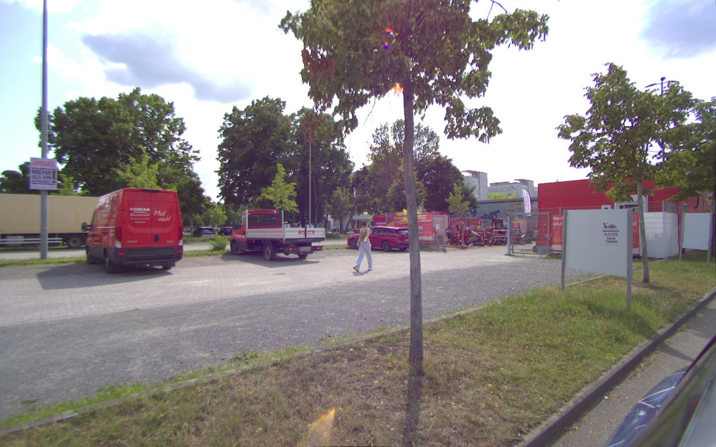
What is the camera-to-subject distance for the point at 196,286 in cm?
938

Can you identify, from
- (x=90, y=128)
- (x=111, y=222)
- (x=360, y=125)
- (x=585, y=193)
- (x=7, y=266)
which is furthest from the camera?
(x=90, y=128)

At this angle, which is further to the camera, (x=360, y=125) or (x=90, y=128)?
(x=90, y=128)

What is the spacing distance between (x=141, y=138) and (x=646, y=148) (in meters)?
63.6

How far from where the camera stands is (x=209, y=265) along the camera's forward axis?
13.9 m

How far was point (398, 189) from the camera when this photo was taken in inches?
1140

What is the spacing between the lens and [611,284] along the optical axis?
26.4ft

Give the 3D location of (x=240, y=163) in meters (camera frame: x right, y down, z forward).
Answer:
(-20.57, -9.80, 67.66)

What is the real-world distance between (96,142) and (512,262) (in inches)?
2170

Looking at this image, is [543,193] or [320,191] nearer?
[543,193]

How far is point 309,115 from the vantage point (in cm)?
283

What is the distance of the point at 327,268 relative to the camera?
43.1 ft

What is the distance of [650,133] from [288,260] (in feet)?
41.7

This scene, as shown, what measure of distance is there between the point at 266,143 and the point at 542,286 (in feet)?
167

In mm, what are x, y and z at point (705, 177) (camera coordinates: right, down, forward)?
(14089, -1619, 14789)

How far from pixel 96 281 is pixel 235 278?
12.2 ft

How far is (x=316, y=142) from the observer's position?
2903 mm

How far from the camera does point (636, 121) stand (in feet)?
27.0

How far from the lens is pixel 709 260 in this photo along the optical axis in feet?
43.0

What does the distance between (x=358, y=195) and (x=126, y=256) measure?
218ft

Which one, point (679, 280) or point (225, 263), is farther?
point (225, 263)

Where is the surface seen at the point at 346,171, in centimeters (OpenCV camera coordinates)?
(-109, -729, 5920)

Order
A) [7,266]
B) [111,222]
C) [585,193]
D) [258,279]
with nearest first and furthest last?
1. [258,279]
2. [111,222]
3. [7,266]
4. [585,193]
